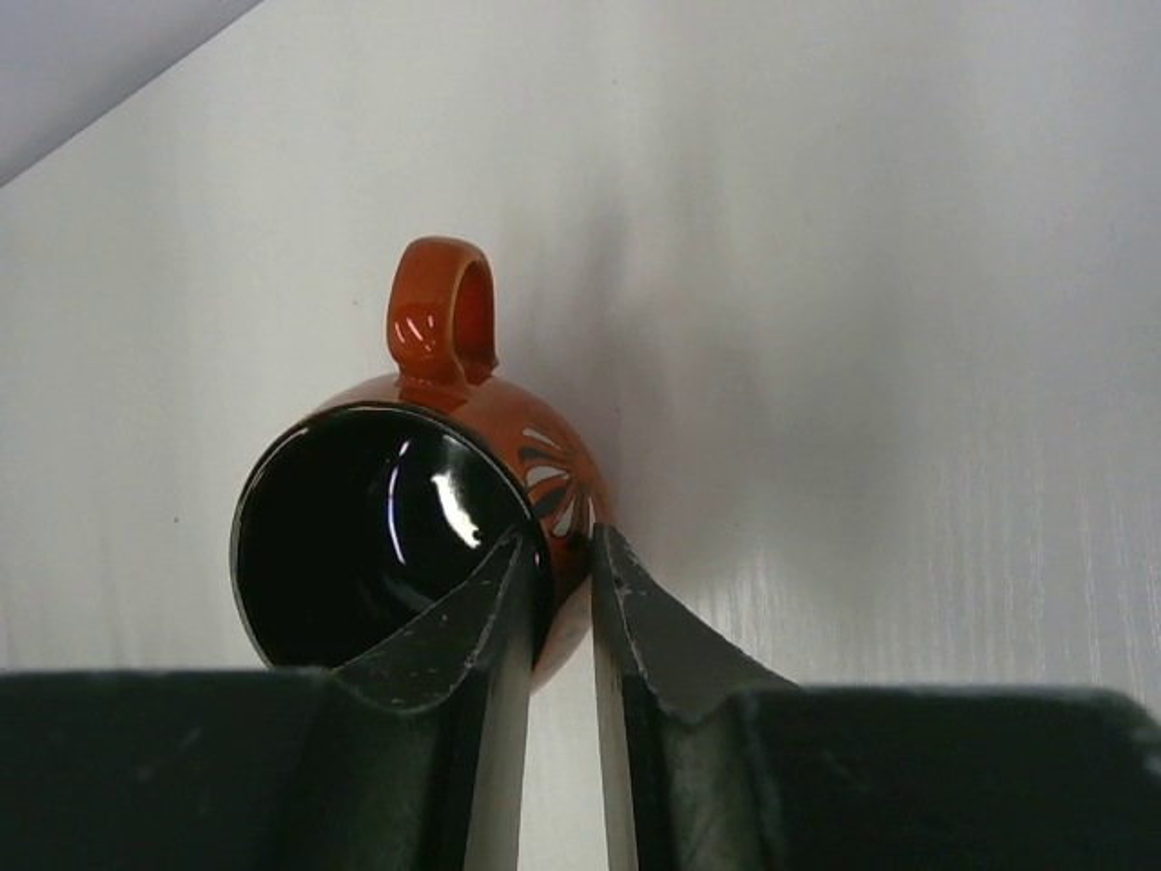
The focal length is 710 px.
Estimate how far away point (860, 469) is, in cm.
14.7
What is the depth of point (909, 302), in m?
0.140
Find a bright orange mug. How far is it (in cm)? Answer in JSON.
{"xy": [376, 503], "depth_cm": 16.3}
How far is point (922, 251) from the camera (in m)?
0.138
